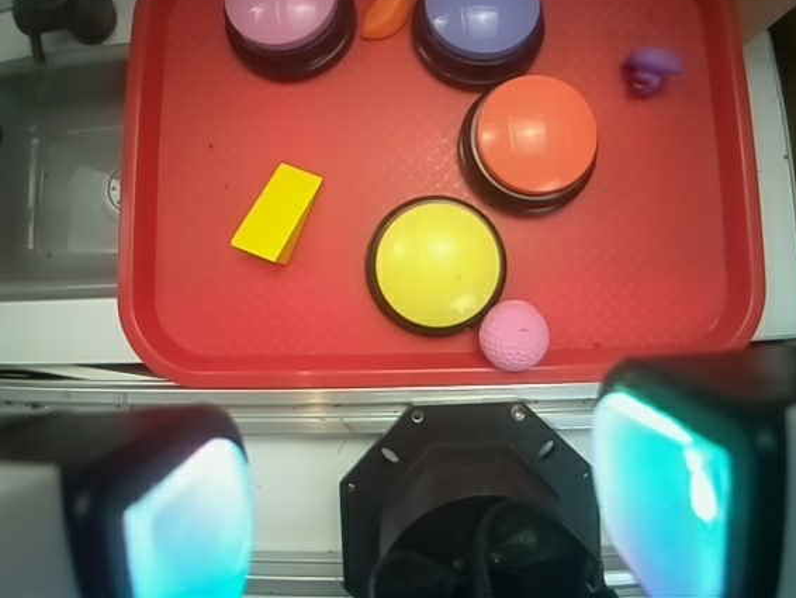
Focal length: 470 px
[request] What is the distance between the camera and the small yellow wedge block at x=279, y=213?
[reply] 28.2 centimetres, roughly.
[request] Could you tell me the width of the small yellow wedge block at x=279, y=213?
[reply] About 3.3 centimetres across.
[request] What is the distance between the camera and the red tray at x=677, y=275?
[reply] Maybe 29.7 centimetres.
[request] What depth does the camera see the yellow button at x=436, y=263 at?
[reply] Looks like 26.4 centimetres.
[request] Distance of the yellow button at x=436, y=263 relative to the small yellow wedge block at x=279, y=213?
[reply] Around 10.2 centimetres.
